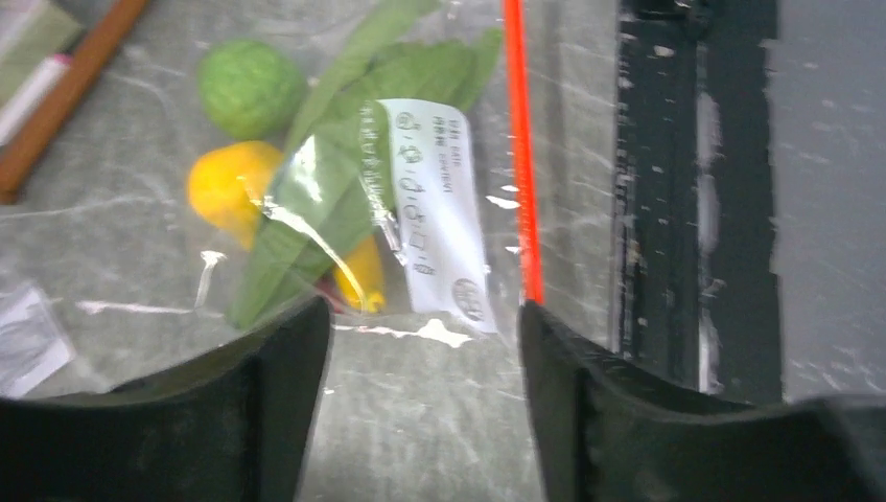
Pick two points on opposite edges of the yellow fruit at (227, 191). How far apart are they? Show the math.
Physical span ≈ 6.1 cm
Endpoints: (215, 226), (245, 141)
Span in pixels = √((245 - 215)² + (226 - 141)²) = 90 px
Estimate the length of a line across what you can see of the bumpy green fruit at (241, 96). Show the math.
Physical span ≈ 6.8 cm
Endpoints: (220, 128), (274, 49)
Span in pixels = √((274 - 220)² + (128 - 49)²) = 96 px
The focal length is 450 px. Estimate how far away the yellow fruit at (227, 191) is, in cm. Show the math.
Distance from the camera = focal length × physical span / span in pixels = 450 × 6.1 / 90 = 30.5 cm
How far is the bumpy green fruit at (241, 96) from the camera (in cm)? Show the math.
Distance from the camera = focal length × physical span / span in pixels = 450 × 6.8 / 96 = 31.9 cm
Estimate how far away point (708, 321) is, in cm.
32.2
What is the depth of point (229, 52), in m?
0.31
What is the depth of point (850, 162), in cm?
33.4
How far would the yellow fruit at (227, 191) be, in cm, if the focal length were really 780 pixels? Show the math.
Distance from the camera = focal length × physical span / span in pixels = 780 × 6.1 / 90 = 52.9 cm
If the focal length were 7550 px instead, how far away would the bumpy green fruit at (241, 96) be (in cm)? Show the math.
Distance from the camera = focal length × physical span / span in pixels = 7550 × 6.8 / 96 = 534.8 cm
